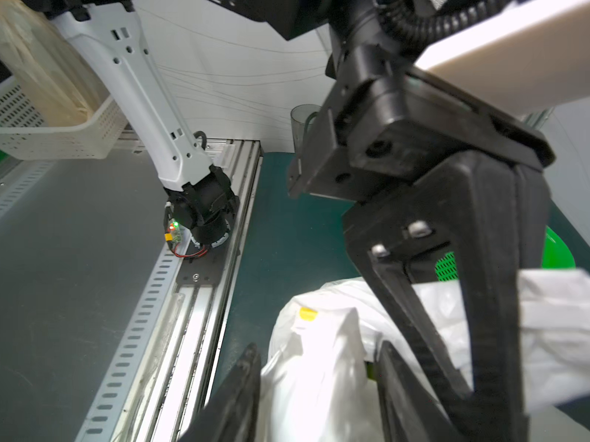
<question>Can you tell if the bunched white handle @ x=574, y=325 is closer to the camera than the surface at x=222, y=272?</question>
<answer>yes</answer>
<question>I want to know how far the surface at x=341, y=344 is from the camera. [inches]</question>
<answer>3.5</answer>
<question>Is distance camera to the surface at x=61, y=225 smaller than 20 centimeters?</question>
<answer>no</answer>
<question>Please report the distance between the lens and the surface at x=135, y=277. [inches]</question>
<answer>18.4</answer>
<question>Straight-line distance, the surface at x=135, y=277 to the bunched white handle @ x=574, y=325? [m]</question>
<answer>0.542</answer>
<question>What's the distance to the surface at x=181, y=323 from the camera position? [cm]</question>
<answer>41.0</answer>
